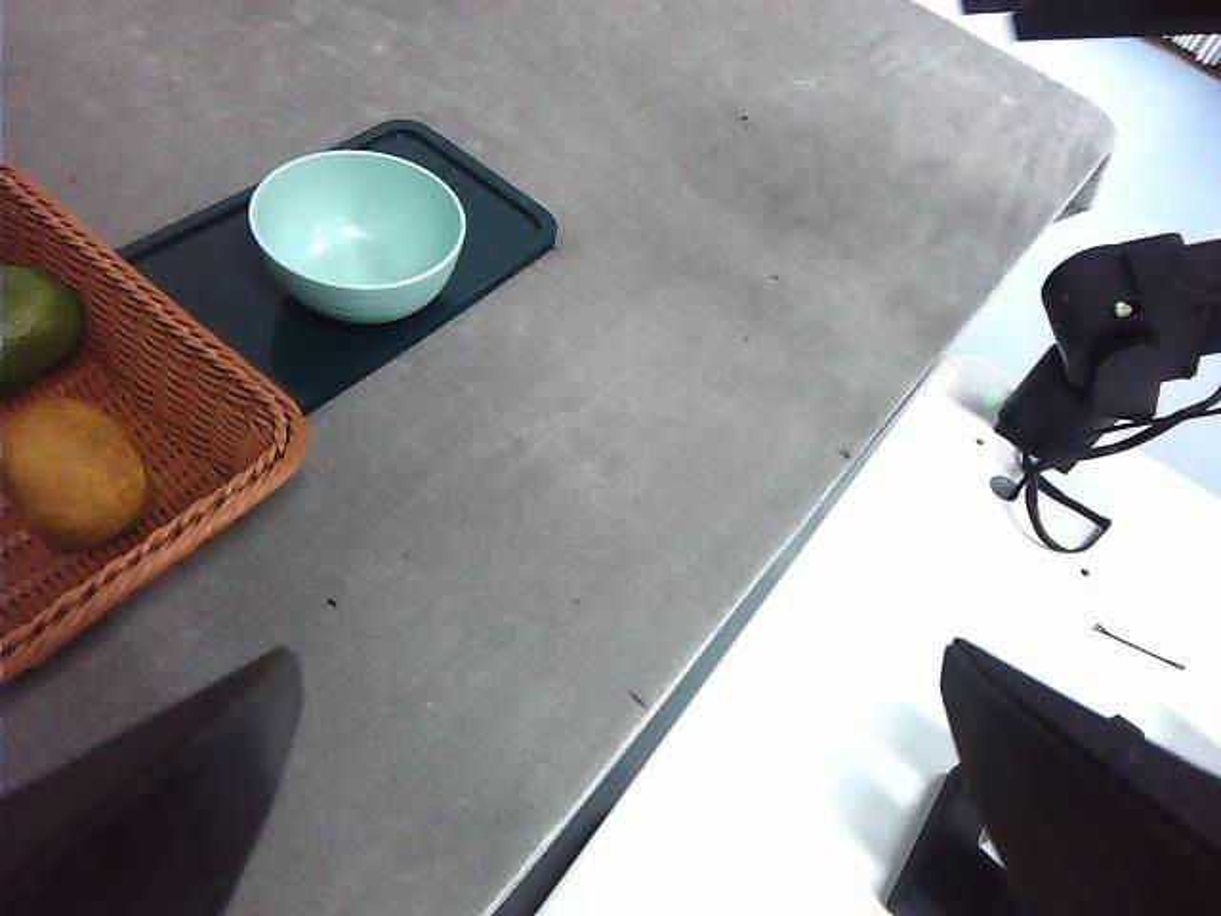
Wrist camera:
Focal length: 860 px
Measured across, the bowl at x=357, y=229 comes to 0.117 m.
The estimated depth of the plate at x=487, y=212 from the camera is 0.615 m.
The camera is separated from the bowl at x=357, y=229 by 0.559 m.
